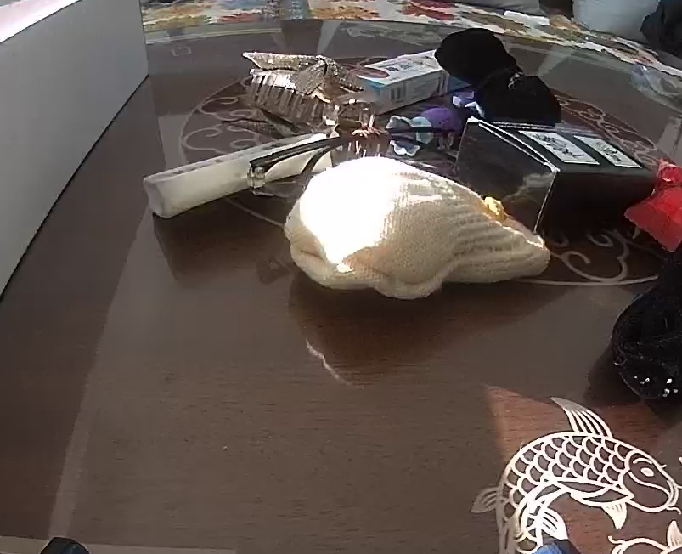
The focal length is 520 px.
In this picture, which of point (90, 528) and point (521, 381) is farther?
point (521, 381)

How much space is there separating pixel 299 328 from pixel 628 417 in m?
0.12

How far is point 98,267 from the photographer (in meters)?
0.21

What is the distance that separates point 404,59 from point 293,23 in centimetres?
27.1

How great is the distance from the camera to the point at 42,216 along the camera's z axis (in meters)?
0.24

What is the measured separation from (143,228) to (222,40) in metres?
0.37

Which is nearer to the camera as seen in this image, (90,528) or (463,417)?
(90,528)

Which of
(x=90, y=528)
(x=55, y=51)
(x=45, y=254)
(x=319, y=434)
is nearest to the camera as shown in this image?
(x=90, y=528)

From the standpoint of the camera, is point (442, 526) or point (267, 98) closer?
point (442, 526)

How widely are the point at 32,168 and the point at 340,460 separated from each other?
0.21 meters

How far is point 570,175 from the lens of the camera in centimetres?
21.4

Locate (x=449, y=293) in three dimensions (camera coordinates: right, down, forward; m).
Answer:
(0.043, 0.006, 0.207)

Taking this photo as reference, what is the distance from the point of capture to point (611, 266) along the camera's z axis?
0.763ft

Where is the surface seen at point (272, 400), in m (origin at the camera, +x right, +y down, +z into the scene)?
(-0.022, 0.039, 0.163)

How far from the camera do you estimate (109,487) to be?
5.33 inches

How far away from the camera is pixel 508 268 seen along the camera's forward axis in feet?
0.66

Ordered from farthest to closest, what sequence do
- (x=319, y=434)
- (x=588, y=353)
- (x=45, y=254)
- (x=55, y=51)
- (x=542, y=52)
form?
(x=542, y=52) > (x=55, y=51) > (x=45, y=254) > (x=588, y=353) > (x=319, y=434)

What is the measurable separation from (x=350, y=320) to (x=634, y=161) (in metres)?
0.20

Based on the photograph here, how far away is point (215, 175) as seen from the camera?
23.4cm

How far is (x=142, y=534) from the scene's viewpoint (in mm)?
125

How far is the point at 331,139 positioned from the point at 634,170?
0.16 meters

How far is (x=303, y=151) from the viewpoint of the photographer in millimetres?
233

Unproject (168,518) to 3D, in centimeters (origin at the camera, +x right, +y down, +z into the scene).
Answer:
(-4.9, 6.6, 12.9)
